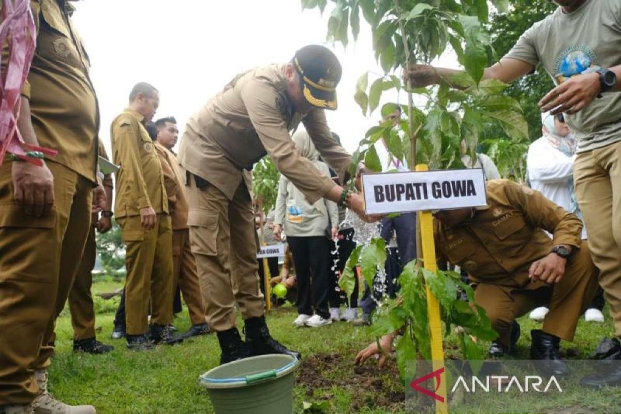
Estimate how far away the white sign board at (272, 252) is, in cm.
643.8
